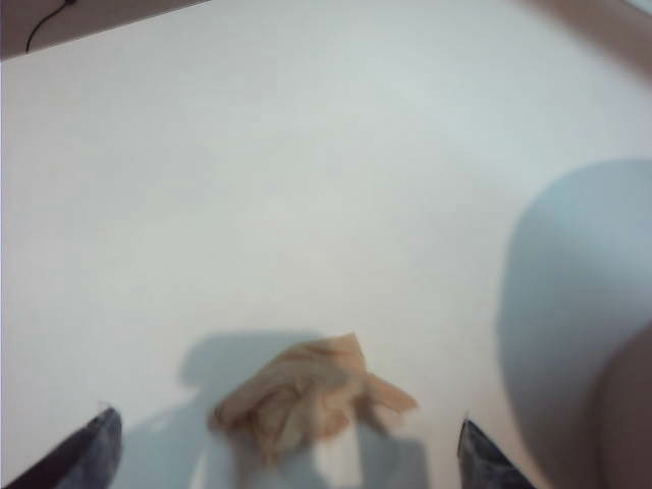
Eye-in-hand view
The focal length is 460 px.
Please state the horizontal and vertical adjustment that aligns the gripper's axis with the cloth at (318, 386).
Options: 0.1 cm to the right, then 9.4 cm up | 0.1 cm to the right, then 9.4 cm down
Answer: 0.1 cm to the right, then 9.4 cm down
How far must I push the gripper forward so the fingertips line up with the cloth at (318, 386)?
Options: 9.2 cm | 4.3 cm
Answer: 9.2 cm
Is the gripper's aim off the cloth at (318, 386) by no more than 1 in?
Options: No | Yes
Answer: No
